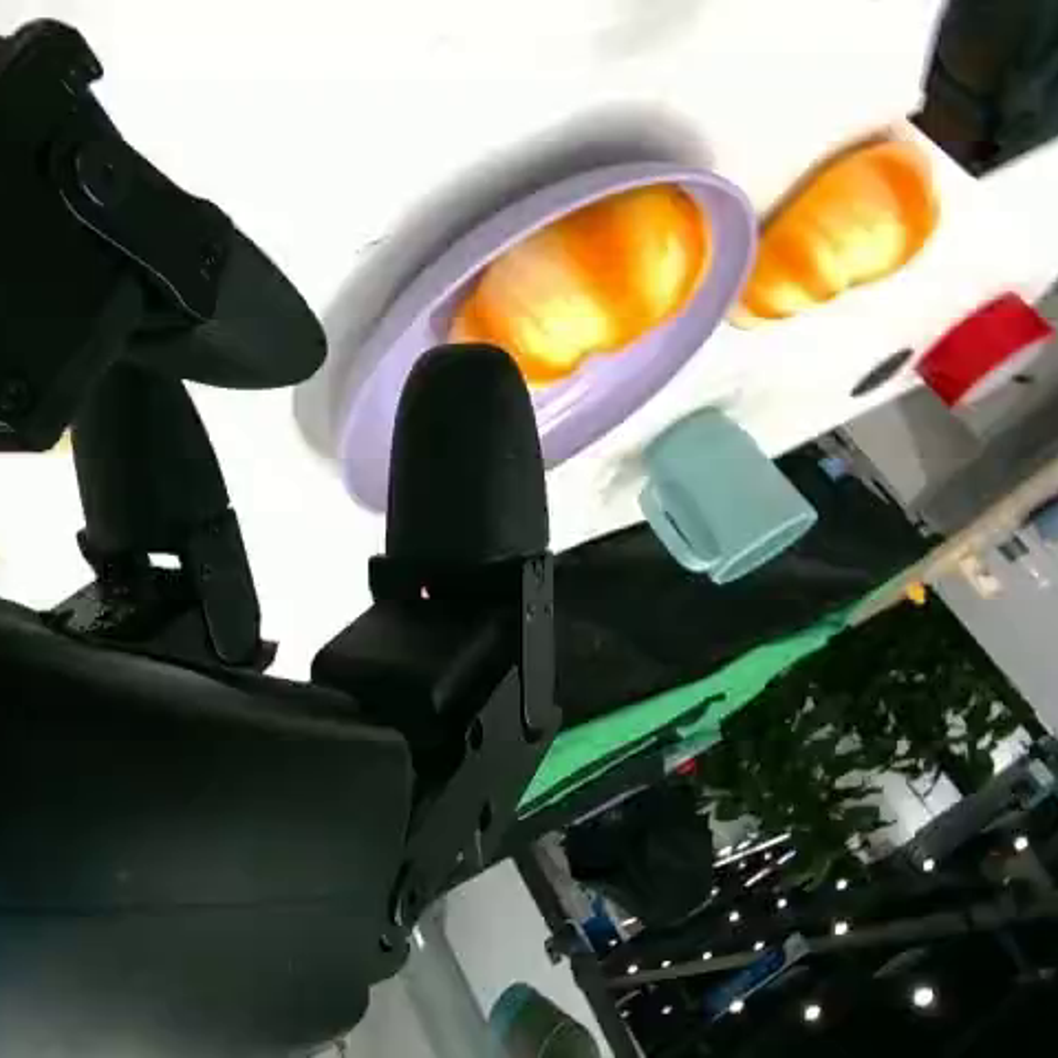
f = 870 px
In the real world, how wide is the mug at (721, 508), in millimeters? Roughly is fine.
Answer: 113
